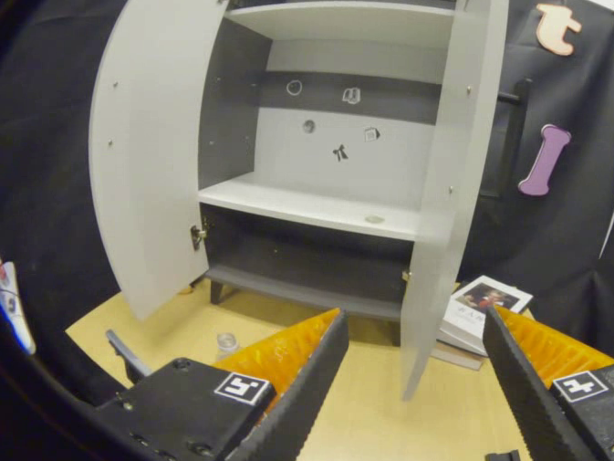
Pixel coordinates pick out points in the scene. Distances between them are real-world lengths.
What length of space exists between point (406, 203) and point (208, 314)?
604mm

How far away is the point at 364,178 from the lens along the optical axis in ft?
2.14

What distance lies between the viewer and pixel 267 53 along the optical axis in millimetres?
604

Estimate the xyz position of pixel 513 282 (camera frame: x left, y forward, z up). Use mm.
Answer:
(-725, 858, -242)

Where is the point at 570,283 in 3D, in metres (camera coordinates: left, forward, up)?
(-0.961, 0.760, -0.274)

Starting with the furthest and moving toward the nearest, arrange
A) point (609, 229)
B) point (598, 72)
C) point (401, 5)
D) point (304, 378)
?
point (609, 229) → point (598, 72) → point (401, 5) → point (304, 378)

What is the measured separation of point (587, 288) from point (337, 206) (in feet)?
3.48

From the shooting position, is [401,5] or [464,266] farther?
[464,266]

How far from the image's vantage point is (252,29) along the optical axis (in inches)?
19.89

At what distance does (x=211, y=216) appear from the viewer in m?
0.64

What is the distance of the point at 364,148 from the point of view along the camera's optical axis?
2.038ft

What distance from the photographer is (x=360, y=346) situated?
62.4 centimetres

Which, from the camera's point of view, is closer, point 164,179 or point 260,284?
point 164,179

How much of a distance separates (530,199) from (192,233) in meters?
0.95

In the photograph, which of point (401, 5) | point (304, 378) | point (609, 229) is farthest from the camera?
point (609, 229)

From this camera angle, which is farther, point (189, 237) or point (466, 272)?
point (466, 272)

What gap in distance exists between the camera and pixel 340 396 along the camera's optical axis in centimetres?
49.7

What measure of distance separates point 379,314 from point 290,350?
0.52m

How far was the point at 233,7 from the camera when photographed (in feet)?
1.36

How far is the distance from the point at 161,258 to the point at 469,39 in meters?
0.59

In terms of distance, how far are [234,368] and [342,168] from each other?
2.008ft

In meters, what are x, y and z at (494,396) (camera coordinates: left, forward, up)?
(-0.338, 0.425, -0.416)

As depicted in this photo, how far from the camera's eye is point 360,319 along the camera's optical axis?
711 mm
